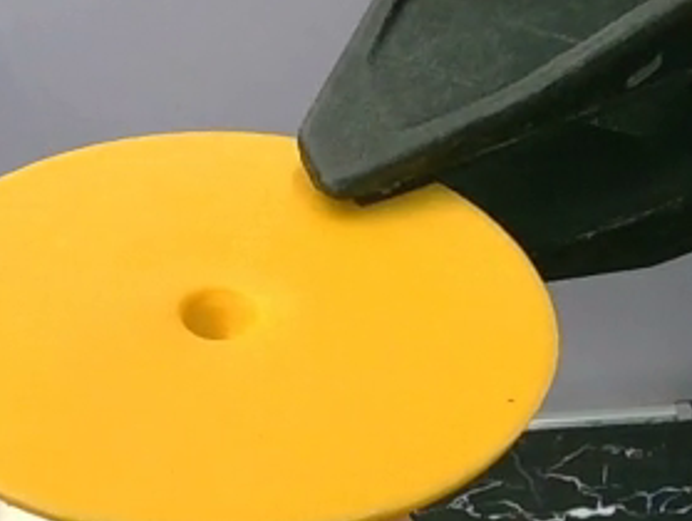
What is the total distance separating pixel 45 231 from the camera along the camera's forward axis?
115 millimetres

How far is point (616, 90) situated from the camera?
0.133 metres

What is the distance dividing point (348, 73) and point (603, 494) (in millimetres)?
598

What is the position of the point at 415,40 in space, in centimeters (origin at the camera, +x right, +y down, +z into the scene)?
(0.9, -2.9, 13.3)

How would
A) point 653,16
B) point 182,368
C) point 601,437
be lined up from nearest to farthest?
point 182,368, point 653,16, point 601,437

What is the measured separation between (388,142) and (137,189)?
33 millimetres

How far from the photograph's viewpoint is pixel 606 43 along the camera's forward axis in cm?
12.7

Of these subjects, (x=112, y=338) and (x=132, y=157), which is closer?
(x=112, y=338)

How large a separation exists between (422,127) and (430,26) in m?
0.017

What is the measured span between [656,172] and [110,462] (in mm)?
109

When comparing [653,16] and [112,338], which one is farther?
[653,16]

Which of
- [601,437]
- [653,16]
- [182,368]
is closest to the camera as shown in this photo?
[182,368]

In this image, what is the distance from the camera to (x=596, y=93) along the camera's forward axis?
5.16 inches

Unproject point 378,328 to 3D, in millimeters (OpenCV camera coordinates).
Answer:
(3, 8, 107)

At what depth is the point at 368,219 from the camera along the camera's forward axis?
4.89 inches

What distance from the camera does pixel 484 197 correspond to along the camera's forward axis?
6.15 inches

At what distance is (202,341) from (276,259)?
18 millimetres

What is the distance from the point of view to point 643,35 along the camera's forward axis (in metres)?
0.127

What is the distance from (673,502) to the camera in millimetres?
658

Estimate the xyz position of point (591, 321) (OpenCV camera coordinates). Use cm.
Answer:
(17.9, 4.6, 74.0)

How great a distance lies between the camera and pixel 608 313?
28.95 inches

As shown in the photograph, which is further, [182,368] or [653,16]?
[653,16]

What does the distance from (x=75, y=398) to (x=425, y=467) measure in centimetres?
3.4
